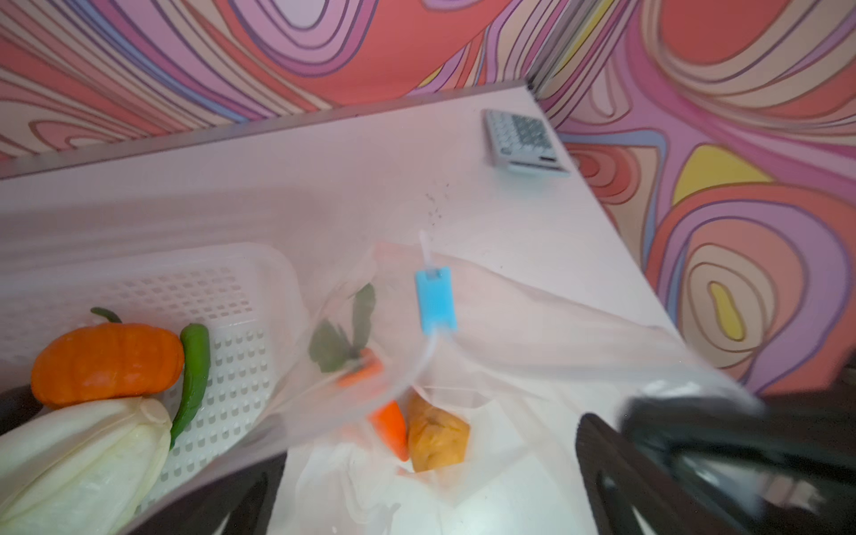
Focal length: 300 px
Query: My fingers need to get to the potato located at (x=437, y=440). Left or right, up or down, forward or back, by how much each? Answer in a sentence.
Result: Your fingertips get to the potato located at (x=437, y=440) if you move the hand 9 mm right, 180 mm down and 121 mm forward.
Query: What's the distance between the gripper's fingertips and the green pepper located at (x=194, y=370)? Reply in plain English.
Result: Distance from the fingertips to the green pepper located at (x=194, y=370): 282 mm.
Query: How far forward along the gripper's axis does the pumpkin located at (x=106, y=364) sit relative to the gripper's fingertips? Answer in a sentence.
Result: In the pointing direction, the distance still to close between the jaws and the pumpkin located at (x=106, y=364) is 106 mm.
Query: Does aligning the hand with the pumpkin located at (x=106, y=364) involve moving right? (yes/no)
Result: no
